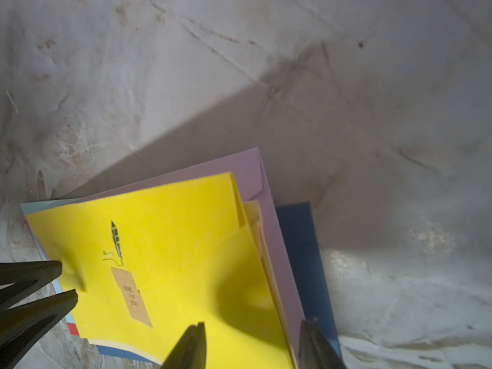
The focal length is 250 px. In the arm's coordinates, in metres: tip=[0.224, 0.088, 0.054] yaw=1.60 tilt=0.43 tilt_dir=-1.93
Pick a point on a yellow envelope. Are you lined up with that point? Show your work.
Yellow envelope: at (156, 251)
Spot straight below the gripper: (286, 272)
Offset right in the image ≈ -0.059 m
Offset up in the image ≈ 0.013 m
Image right, in the arm's axes = (cos(yaw), sin(yaw)) = (cos(1.60), sin(1.60)) = (-0.029, 1.000)
Image up, in the arm's axes = (-sin(yaw), cos(yaw)) = (-1.000, -0.029)
Move = offset right * image right + offset up * image up = -0.059 * (-0.029, 1.000) + 0.013 * (-1.000, -0.029) = (-0.011, -0.059) m
Goal = tip + move = (0.224, 0.088) + (-0.011, -0.059) = (0.213, 0.029) m
Distance to move = sqrt((-0.011)^2 + (-0.059)^2) = 0.060 m
Lined up (within 0.02 m)? 0.060 >= 0.02, so no
